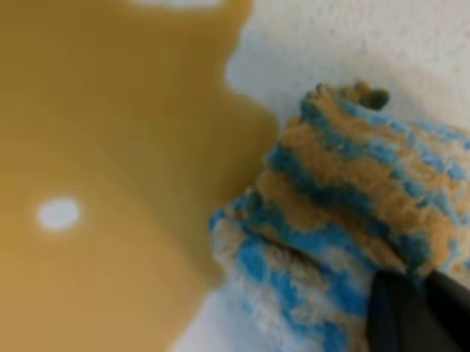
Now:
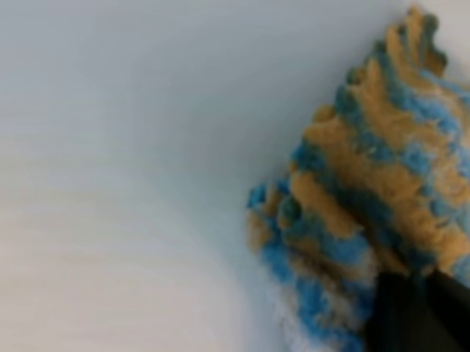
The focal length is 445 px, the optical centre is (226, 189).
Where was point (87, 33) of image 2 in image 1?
out of view
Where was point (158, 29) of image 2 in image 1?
out of view
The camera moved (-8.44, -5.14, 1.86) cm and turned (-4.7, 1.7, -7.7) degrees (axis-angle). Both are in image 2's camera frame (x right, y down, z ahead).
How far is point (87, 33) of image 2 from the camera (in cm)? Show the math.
In image 1: out of view, so can't triangulate
Estimated depth ≈ 12.2 cm
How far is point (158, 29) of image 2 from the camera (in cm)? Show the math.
In image 1: out of view, so can't triangulate
Estimated depth ≈ 12.6 cm
